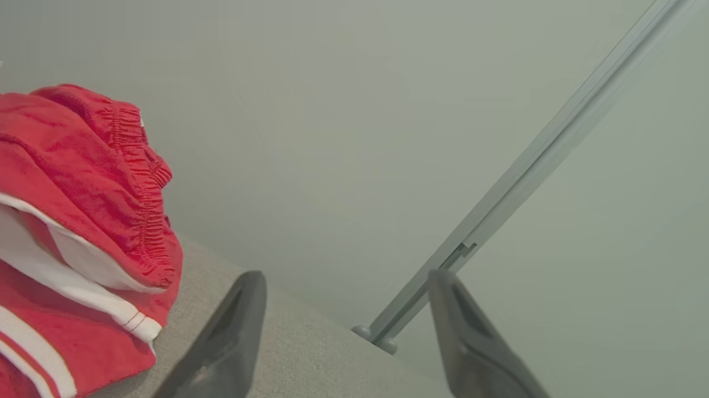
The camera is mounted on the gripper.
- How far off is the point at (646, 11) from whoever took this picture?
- The point at (646, 11) sits about 63.6 centimeters away.
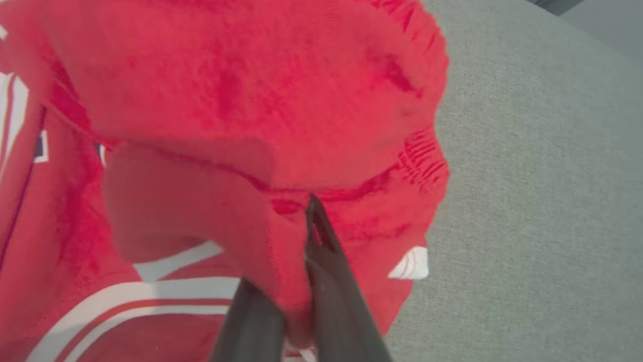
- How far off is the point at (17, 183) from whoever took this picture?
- The point at (17, 183) sits about 9.5 centimeters away.
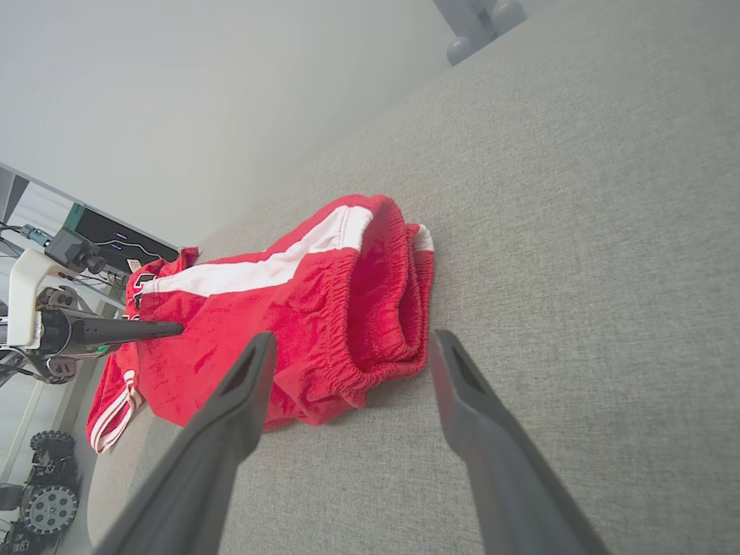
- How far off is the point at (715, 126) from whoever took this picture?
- The point at (715, 126) sits about 17.4 centimeters away.
